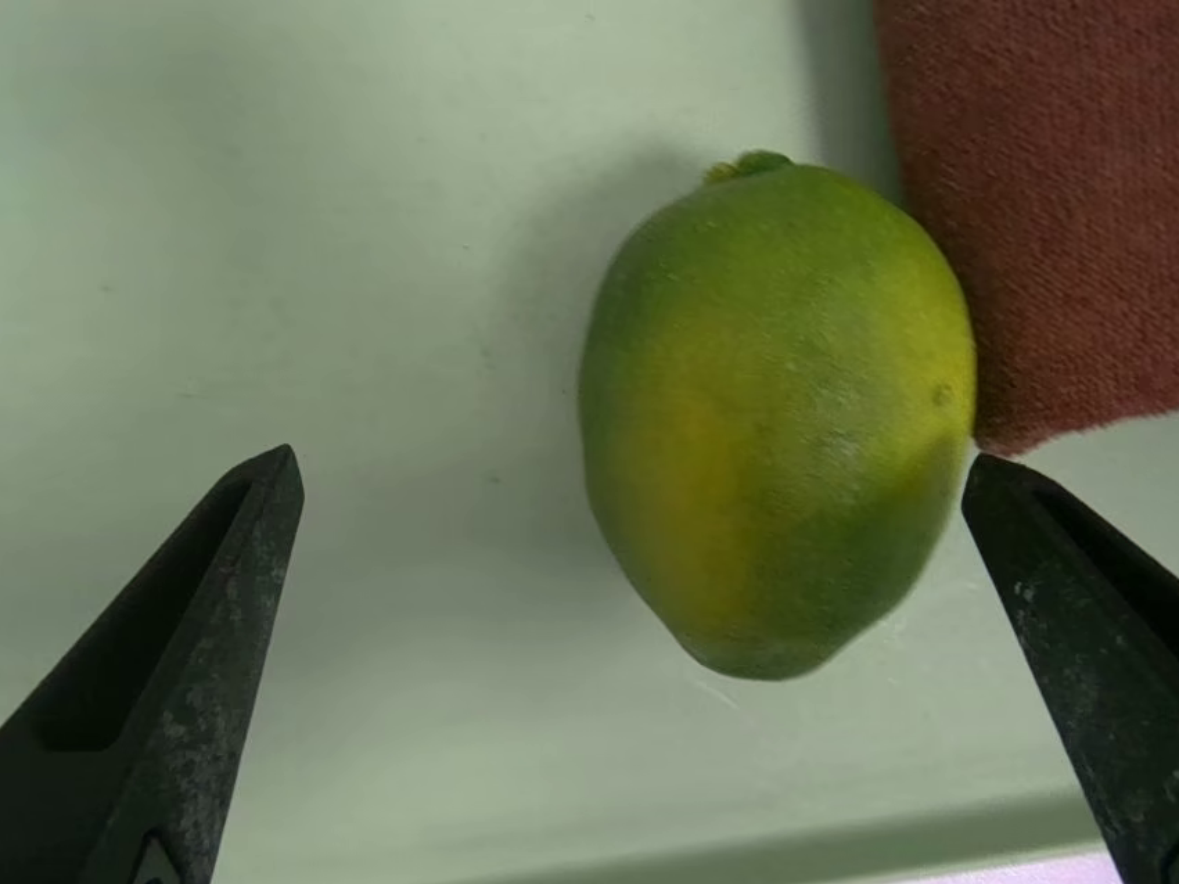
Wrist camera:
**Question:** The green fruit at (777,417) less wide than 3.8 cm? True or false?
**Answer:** False

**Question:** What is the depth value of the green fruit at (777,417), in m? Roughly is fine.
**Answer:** 0.12 m

